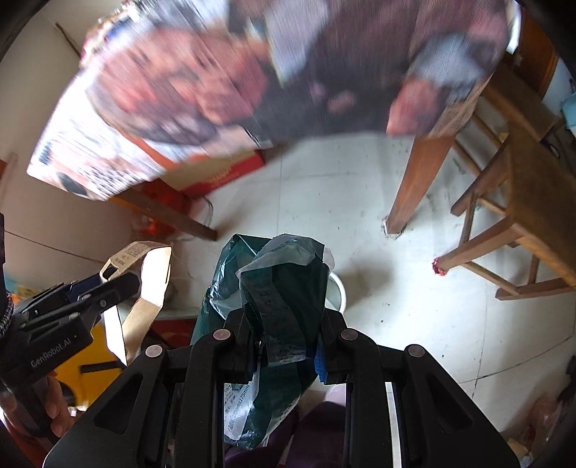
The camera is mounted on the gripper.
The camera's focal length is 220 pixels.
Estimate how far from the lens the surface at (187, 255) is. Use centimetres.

89.9cm

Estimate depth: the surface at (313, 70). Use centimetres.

13.6cm

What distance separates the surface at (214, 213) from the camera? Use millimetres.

907mm

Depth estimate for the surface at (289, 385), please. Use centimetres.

9.5cm

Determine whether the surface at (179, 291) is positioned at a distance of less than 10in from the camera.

no

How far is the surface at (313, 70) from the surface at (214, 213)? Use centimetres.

83.1cm

